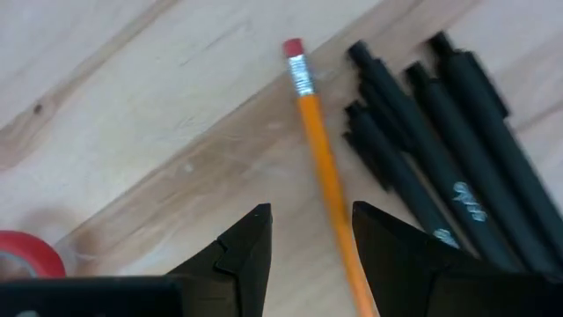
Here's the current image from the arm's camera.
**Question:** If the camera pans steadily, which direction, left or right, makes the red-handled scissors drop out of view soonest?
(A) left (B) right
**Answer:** B

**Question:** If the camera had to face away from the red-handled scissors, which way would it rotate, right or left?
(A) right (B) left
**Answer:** A

